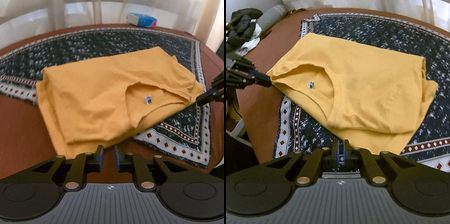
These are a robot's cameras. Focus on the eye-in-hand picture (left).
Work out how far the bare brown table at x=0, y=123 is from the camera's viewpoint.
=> about 182 mm
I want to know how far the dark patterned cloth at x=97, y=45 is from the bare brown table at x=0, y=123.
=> about 351 mm
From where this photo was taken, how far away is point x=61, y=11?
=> about 364 mm
